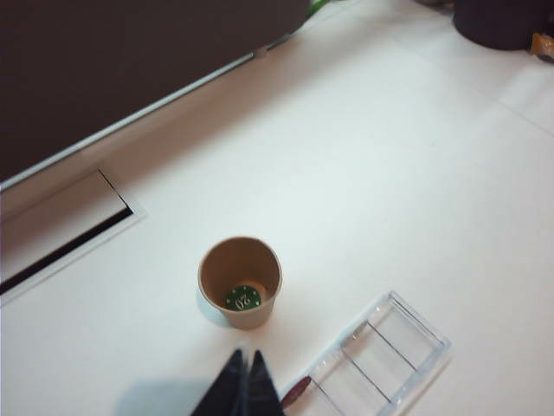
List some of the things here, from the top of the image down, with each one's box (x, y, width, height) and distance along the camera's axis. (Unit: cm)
- black pot: [454, 0, 100, 50], 63.6 cm
- brown paper cup: [198, 237, 84, 92], 39.9 cm
- green poker chip: [225, 285, 36, 26], 42.3 cm
- clear plastic box: [283, 291, 168, 125], 39.6 cm
- dark red object: [281, 376, 31, 33], 35.8 cm

